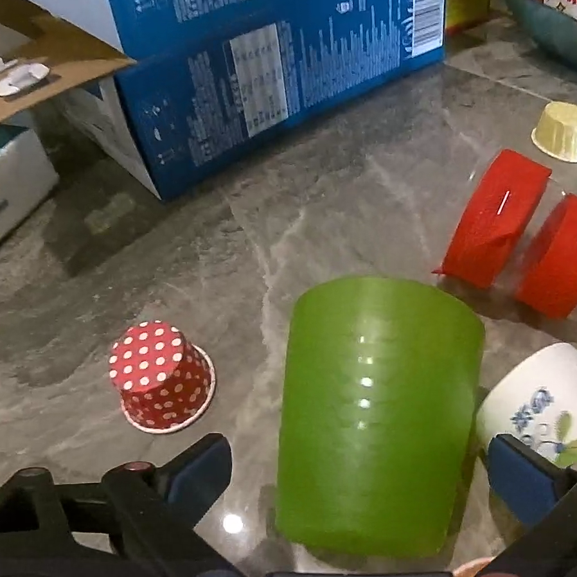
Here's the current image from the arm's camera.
<question>If the arm reached for the image centre instead of the green plastic cup seen at [380, 415], which way would it be off from the green plastic cup seen at [380, 415], left or right?
A. left
B. right</question>
<answer>A.</answer>
<question>If the robot kept only the right half of the image, would the white flowered paper cup seen at [576, 428] still be visible?
A. yes
B. no</question>
<answer>A.</answer>
<question>If the camera wanted to lean toward the green plastic cup seen at [380, 415], which way would it lean, left or right?
A. right
B. left</question>
<answer>A.</answer>
